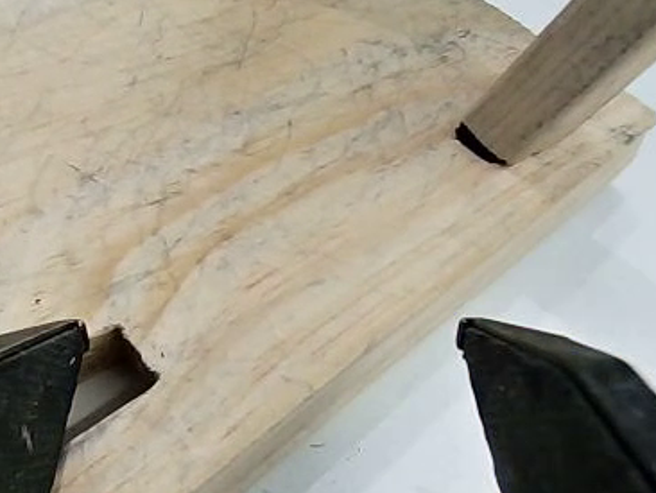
- is the point at 77,413 further away than 4.8 centimetres from cam
a: Yes
b: No
- a
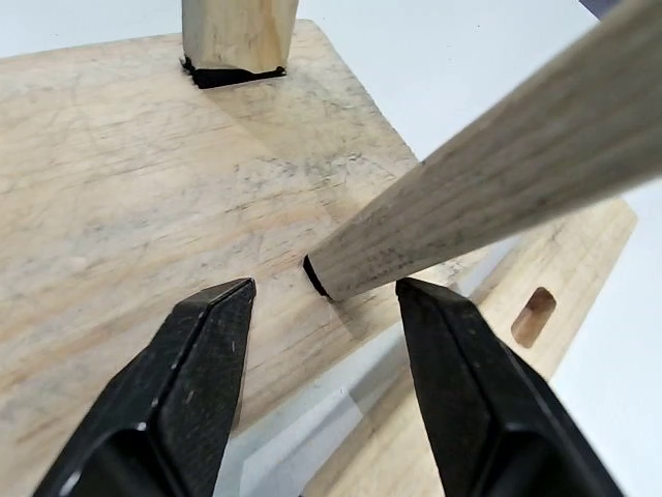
- is the point at 293,353 further away than 20 centimetres from cam
a: Yes
b: No
- b
